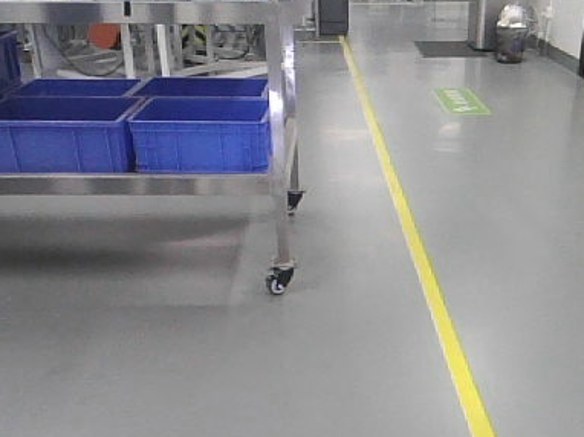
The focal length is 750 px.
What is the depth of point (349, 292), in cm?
242.7
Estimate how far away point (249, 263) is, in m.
2.613
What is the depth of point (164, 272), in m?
2.544
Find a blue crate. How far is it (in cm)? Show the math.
Position in the image: (182, 135)
Opposite edges: (132, 135), (269, 135)
Size in pixels = 269 - 132 = 137 px
Actual size ≈ 40.3 cm
Depth = focal length * actual size / size in pixels = 750 * 40.3 / 137 = 220.6 cm
